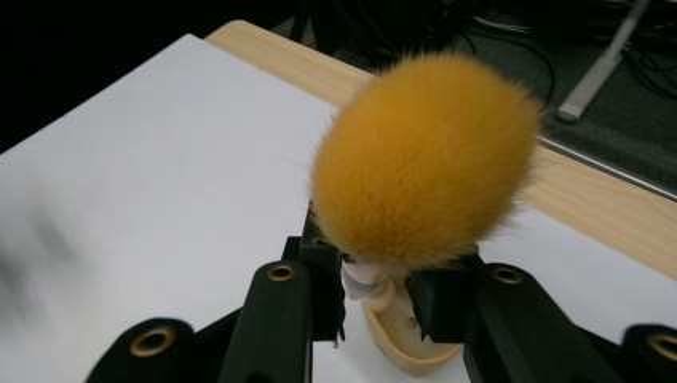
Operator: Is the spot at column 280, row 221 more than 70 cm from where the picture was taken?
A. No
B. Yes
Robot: A
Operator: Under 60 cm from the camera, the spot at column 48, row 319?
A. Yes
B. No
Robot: A
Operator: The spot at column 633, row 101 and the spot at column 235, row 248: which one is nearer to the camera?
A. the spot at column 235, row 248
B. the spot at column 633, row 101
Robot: A
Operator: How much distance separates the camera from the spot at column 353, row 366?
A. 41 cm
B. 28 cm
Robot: B
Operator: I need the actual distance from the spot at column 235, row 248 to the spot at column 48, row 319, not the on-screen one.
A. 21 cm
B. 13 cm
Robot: A
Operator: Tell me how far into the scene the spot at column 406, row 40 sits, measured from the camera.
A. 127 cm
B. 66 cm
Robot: A
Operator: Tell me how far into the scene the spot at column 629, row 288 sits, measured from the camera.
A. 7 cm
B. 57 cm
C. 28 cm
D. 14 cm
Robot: C
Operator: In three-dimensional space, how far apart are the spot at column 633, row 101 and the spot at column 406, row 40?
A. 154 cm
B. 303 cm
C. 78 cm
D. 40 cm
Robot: C
